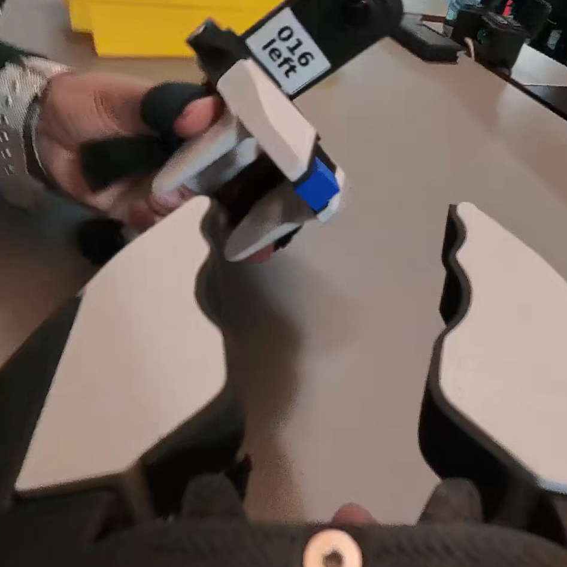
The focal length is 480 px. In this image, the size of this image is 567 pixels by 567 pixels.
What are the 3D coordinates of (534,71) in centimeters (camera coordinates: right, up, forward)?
(36.4, 30.8, 62.4)

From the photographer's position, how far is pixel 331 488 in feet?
0.624

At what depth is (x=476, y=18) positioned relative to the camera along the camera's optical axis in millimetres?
644

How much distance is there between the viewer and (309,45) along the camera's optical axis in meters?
0.247

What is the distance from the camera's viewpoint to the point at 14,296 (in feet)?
0.799

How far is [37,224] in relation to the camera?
28.2 cm

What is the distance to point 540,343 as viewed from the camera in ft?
0.263

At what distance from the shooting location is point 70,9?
42.1 centimetres

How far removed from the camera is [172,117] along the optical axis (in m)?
0.196

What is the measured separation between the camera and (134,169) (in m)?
0.220

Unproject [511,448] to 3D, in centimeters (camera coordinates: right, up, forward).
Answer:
(3.2, -2.2, 6.6)

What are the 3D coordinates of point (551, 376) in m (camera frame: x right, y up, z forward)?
(0.043, -0.014, 0.075)

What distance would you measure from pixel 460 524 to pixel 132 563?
0.037m
